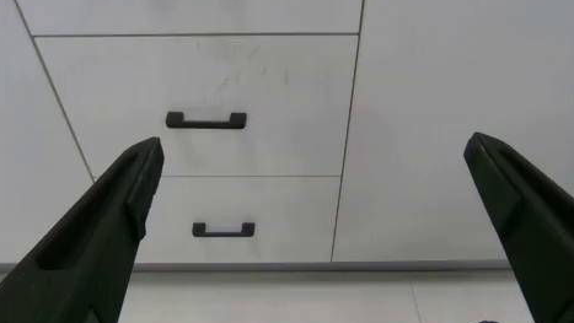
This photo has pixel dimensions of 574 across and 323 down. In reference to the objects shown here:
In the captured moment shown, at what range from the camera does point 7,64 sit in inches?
19.07

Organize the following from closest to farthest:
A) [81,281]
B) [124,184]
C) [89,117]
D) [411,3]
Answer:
[81,281]
[124,184]
[411,3]
[89,117]

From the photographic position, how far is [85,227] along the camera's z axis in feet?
0.31

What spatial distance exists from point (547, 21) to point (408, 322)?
22.11 inches

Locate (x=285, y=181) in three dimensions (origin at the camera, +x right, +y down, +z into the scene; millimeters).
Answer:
(-2, 30, 600)

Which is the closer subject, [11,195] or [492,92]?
[492,92]

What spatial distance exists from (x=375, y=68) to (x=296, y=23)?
11.0cm

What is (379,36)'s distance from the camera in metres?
0.46

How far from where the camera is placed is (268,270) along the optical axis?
830 mm

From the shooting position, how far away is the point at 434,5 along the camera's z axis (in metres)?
0.44

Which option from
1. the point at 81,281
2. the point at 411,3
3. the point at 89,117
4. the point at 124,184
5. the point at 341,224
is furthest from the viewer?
the point at 341,224

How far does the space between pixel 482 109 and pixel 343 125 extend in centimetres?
18.3

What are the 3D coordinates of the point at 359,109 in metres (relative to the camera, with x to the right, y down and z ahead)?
(0.094, -0.066, 0.521)

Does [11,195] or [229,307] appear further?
[229,307]

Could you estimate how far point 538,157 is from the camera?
57.7cm

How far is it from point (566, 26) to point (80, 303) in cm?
55.1

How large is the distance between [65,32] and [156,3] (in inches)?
4.59

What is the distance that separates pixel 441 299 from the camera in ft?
2.58

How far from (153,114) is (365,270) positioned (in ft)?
1.78

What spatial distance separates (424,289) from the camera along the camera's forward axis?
803 mm

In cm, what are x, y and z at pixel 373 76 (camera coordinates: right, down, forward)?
(10.5, -10.3, 49.1)

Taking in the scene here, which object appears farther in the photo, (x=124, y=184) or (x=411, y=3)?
(x=411, y=3)

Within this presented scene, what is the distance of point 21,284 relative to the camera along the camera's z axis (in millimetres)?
75
